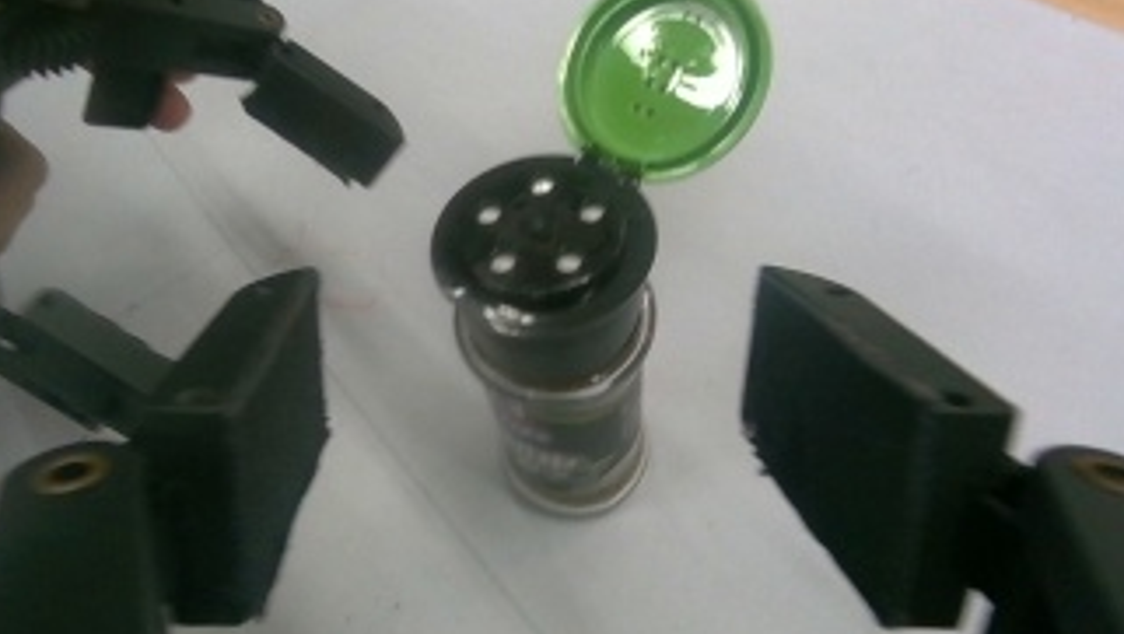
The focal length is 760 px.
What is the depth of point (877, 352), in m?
0.077
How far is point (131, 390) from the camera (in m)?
0.143
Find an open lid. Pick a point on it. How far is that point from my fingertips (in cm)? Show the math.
Where the fingertips would meet: at (528, 324), depth ≈ 11.2 cm
Open lid: at (667, 71), depth ≈ 14.4 cm
Forward = object depth - fingertip depth = 14.4 - 11.2 = 3.2 cm
Right of the fingertips ≈ 2.9 cm
Down from the fingertips ≈ -4.6 cm
Distance = √(forward² + right² + down²) = √(3.2² + 2.9² + (-4.6)²) = 6.3 cm
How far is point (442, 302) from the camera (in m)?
0.260
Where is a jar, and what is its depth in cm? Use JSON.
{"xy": [569, 387], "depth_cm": 15.0}
